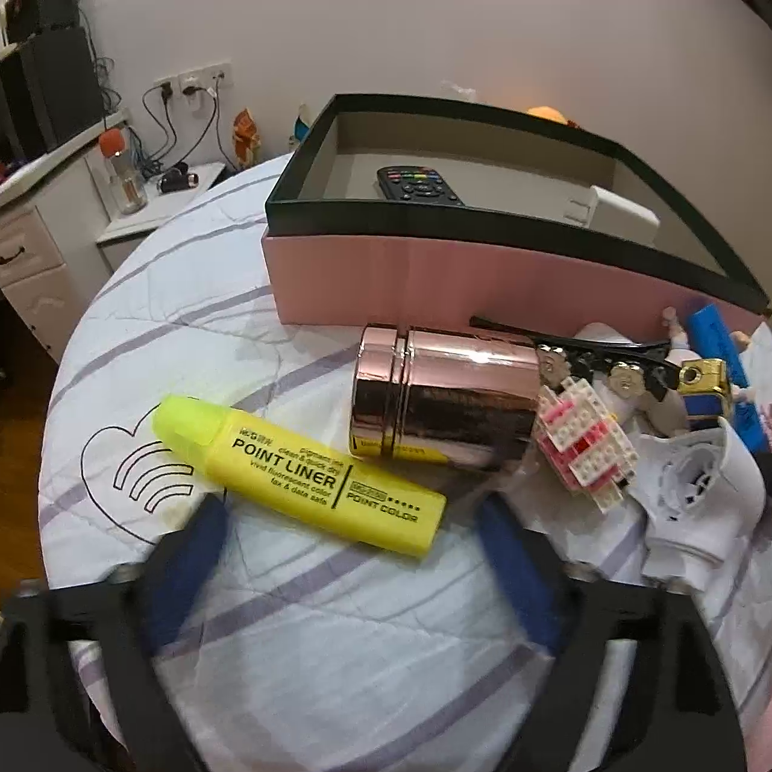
1. Which sits closer to the camera, the rose-gold cylinder or the remote control, in this frame?
the rose-gold cylinder
2. Depth estimate for the yellow highlighter, please. In cm, please.
10.8cm
3. Edge to edge, how wide is the yellow highlighter in cm?
2.4cm
